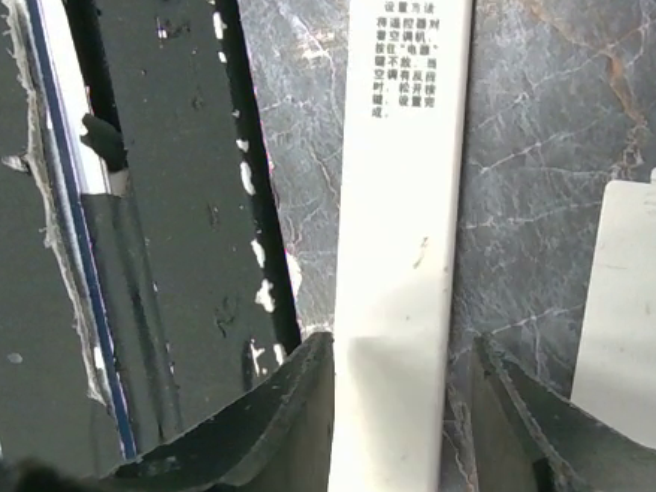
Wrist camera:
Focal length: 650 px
how far away is the long white printed bar seen at (404, 135) from the camera in this shot
Use millimeters. Digits only. 155
Depth comparison between the spot at (72, 391) and the spot at (549, 150): which is farther? spot at (72, 391)
What is the depth value of the spot at (144, 32) (millimeters)? Digits only. 191
Could you estimate how far the spot at (571, 85) is from the camera (millimeters)? Digits only. 144
Let me know the depth of the spot at (323, 377). Use millimeters. Digits only. 121
Of the spot at (462, 23) and the spot at (304, 389), which is a longer way from the camera? spot at (462, 23)
